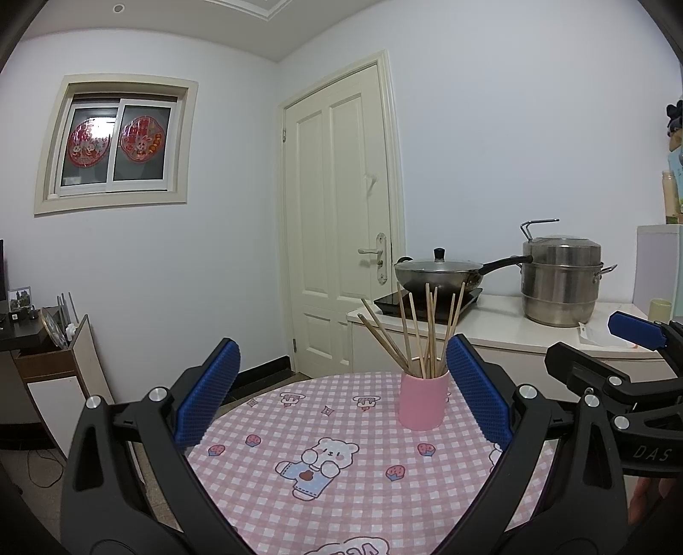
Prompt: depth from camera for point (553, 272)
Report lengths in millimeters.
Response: 541 millimeters

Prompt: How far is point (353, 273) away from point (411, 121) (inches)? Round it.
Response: 33 inches

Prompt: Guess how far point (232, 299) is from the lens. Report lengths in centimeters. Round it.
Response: 160 centimeters

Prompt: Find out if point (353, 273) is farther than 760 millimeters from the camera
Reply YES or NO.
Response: YES

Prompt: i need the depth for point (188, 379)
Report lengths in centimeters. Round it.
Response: 8 centimeters

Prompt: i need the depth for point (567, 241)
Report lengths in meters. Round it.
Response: 0.53 meters

